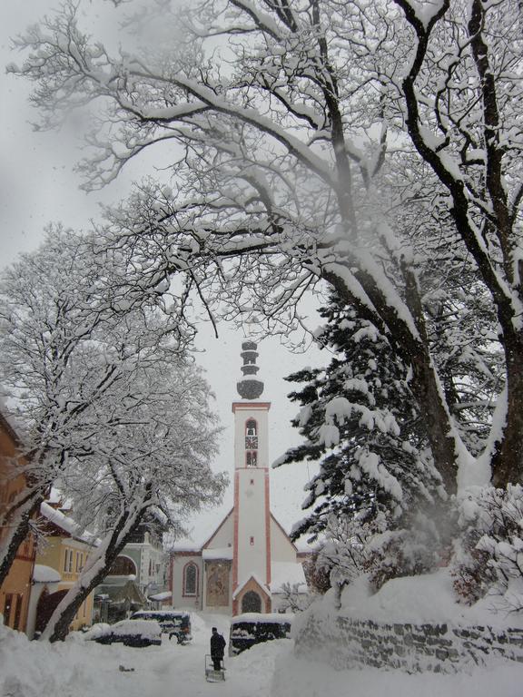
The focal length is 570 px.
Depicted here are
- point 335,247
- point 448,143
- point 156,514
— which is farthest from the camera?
point 156,514

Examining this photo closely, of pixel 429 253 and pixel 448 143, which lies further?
pixel 429 253

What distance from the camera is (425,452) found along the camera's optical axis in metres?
13.0

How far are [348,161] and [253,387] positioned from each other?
45212mm

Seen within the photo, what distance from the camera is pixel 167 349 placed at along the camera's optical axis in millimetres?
10055

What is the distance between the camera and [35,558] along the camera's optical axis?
26781mm

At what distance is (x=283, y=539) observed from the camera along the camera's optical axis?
171 feet

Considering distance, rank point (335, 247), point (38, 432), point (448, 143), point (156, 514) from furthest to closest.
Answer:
point (156, 514) → point (38, 432) → point (335, 247) → point (448, 143)

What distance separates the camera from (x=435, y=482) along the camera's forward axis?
38.0 ft

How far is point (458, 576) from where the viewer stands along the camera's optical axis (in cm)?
609

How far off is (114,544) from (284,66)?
17.0m

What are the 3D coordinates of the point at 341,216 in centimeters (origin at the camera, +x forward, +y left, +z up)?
(866, -122, 201)

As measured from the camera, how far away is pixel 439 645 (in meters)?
5.96

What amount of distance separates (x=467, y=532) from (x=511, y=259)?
11.9 ft

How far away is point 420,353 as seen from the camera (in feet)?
26.3

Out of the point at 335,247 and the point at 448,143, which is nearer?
the point at 448,143

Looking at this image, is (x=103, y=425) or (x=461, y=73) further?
(x=103, y=425)

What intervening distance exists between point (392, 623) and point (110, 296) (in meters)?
6.10

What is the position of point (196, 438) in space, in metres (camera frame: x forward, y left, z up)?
(20.80, 2.38, -3.31)

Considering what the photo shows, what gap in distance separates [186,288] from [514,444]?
5.25 meters

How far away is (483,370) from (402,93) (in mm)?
7136

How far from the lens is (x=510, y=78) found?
25.0 feet

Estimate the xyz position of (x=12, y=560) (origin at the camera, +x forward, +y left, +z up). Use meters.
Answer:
(14.07, 6.18, -5.25)
